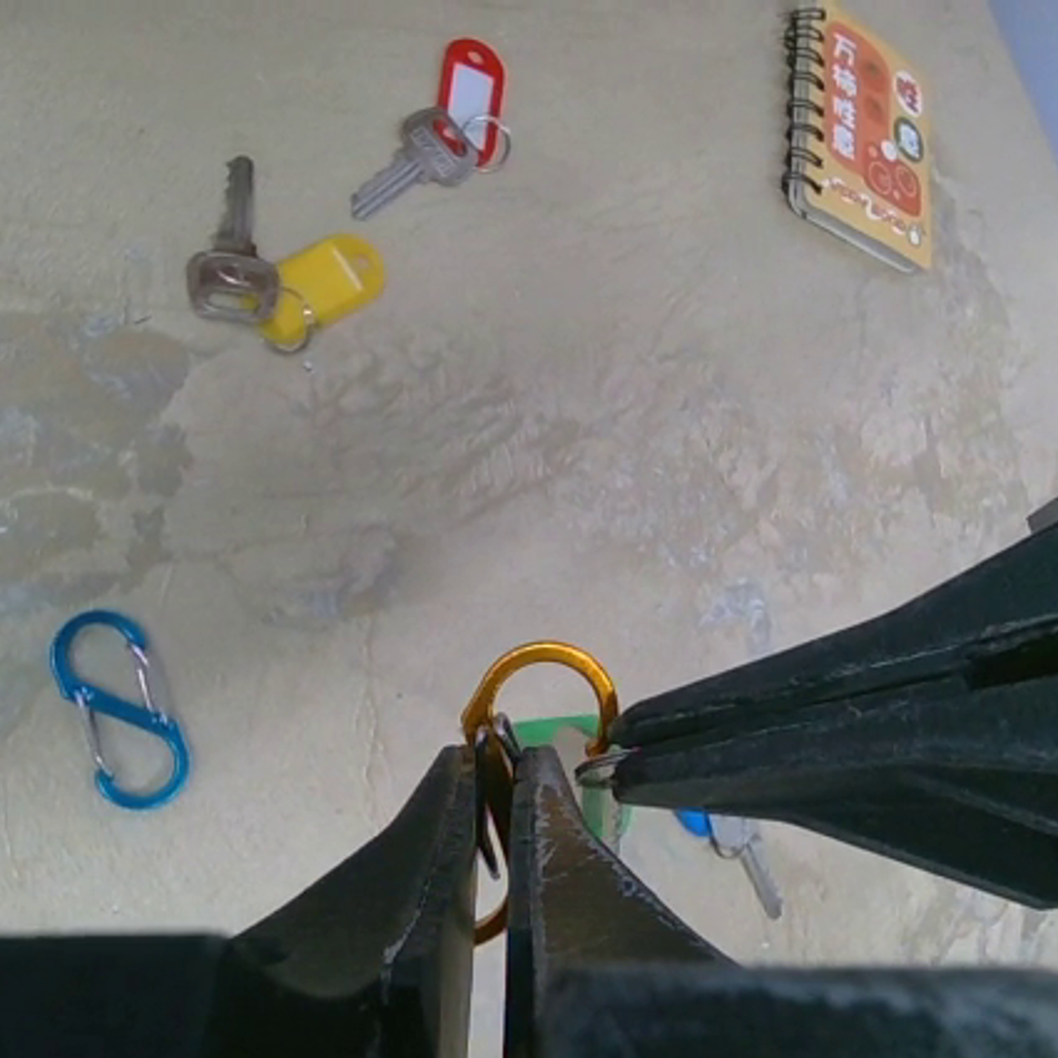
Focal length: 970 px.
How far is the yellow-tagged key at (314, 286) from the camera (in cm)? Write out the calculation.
Actual span ~ 2.2 cm
Endpoints: (293, 256), (337, 319)
Span in pixels = sqrt((337 - 293)**2 + (319 - 256)**2) = 77 px
Depth = focal length * actual span / span in pixels = 970 * 2.2 / 77 = 27.7 cm
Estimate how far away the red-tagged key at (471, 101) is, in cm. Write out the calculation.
Actual span ~ 2.2 cm
Endpoints: (438, 98), (500, 104)
Span in pixels = sqrt((500 - 438)**2 + (104 - 98)**2) = 62 px
Depth = focal length * actual span / span in pixels = 970 * 2.2 / 62 = 34.4 cm
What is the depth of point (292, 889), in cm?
26.0
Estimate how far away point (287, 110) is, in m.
0.295
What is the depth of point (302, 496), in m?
0.279
